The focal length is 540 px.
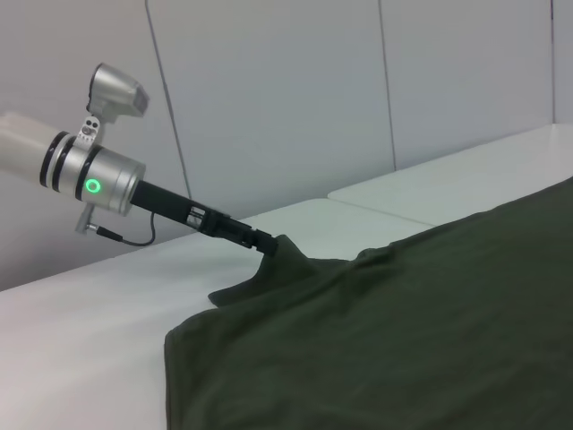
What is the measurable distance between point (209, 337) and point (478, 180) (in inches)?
21.99

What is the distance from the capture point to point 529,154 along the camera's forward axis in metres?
0.971

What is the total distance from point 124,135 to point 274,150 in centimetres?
24.0

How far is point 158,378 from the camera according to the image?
1.462ft

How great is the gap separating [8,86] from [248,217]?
37.9 cm

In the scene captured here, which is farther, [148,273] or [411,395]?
[148,273]

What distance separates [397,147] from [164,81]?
0.448 m

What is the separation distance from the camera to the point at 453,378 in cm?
38.1

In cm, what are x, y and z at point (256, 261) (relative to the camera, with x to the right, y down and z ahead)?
(-4.5, 5.6, 67.2)

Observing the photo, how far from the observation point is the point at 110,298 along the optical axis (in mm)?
628

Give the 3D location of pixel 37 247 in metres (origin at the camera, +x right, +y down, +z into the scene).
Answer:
(-0.356, 0.044, 0.763)

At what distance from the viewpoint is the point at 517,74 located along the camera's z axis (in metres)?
1.104

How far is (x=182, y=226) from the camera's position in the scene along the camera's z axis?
2.792 ft

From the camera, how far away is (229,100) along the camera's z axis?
84.7 centimetres

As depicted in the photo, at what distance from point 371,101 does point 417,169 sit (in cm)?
15.2

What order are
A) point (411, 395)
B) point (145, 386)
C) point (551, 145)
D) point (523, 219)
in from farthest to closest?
point (551, 145) > point (523, 219) > point (145, 386) > point (411, 395)

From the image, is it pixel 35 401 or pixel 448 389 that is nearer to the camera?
pixel 448 389

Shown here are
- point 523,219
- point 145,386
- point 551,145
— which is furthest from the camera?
point 551,145

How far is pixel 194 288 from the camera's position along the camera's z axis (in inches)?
24.40

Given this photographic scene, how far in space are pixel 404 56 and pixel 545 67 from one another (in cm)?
35.6

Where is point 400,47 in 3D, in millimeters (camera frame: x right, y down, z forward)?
(193, -299, 970)

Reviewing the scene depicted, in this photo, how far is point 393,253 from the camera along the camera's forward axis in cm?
59.0

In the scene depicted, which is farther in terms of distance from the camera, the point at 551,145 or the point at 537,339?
the point at 551,145
